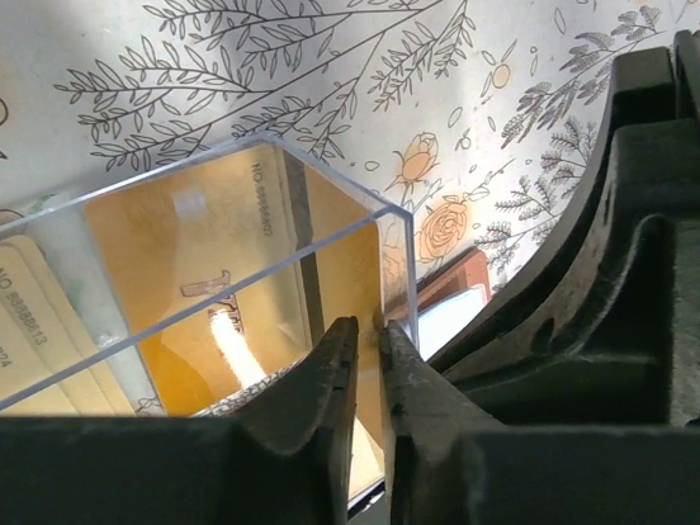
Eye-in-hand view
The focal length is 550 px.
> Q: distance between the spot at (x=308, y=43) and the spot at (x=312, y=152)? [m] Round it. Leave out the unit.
0.03
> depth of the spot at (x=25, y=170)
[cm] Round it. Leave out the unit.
13
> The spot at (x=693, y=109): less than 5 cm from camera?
No.
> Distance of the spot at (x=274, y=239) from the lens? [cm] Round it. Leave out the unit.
18
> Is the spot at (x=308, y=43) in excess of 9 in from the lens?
No.
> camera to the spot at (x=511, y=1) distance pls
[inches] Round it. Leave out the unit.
8
